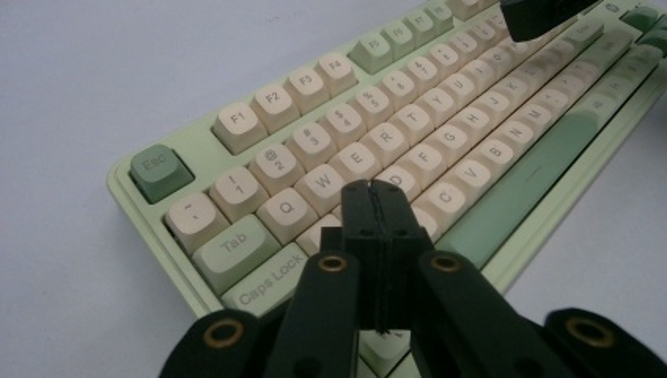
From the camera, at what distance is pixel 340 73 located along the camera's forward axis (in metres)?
0.169

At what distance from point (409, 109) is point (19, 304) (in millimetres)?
186

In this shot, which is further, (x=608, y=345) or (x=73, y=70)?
(x=73, y=70)

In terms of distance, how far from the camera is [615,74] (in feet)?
0.640

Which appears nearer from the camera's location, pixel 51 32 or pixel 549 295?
pixel 549 295

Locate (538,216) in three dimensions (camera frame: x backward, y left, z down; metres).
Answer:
(-0.144, -0.087, 0.011)

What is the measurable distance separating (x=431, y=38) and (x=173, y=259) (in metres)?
0.181

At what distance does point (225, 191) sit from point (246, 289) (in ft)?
0.124

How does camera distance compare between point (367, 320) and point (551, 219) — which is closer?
point (367, 320)

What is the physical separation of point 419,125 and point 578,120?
0.085m

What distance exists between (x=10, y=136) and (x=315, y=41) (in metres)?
0.189

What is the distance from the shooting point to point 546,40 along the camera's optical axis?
0.697 feet

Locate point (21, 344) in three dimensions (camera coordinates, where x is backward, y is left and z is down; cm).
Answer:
(-12.9, 11.9, 5.9)

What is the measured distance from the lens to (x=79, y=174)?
17.3 cm

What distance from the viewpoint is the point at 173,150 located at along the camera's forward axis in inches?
5.77

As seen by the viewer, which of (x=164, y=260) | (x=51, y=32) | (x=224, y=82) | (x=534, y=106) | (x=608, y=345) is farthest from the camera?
(x=51, y=32)

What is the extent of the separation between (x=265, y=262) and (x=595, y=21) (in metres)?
0.260

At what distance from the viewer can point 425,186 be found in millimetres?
147

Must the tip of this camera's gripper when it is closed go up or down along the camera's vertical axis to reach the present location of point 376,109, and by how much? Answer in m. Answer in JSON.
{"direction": "up", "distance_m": 0.045}

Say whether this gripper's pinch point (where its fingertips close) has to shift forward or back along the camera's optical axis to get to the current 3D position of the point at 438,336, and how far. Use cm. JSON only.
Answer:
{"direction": "back", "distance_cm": 5.1}

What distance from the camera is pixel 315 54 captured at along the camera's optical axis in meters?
0.237

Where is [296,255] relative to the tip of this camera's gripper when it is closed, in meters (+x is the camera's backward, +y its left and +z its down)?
(-0.009, 0.023, 0.016)

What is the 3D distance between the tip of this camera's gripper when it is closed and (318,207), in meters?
0.027

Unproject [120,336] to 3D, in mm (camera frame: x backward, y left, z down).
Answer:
(-132, 83, 57)

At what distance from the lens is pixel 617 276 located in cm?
15.6

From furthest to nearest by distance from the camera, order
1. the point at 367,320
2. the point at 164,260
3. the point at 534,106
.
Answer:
1. the point at 534,106
2. the point at 164,260
3. the point at 367,320

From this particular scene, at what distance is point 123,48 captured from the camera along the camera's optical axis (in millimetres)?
231
